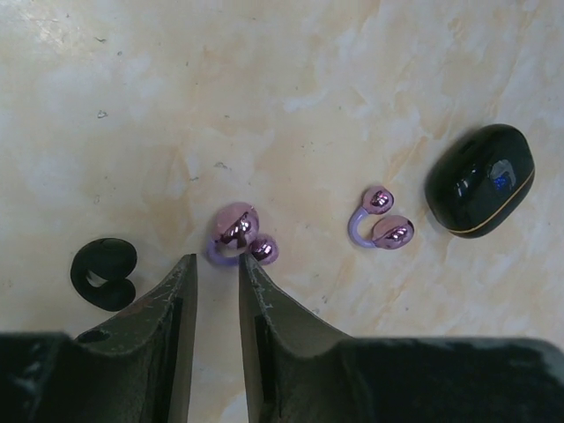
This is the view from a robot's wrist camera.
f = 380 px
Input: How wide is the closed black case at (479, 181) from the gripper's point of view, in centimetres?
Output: Around 5 cm across.
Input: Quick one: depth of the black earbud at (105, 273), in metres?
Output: The camera is 0.13 m from the black earbud at (105, 273).
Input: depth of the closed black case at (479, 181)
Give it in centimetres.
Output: Its depth is about 17 cm.
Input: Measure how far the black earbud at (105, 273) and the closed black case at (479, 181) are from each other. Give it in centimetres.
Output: Looks like 17 cm.
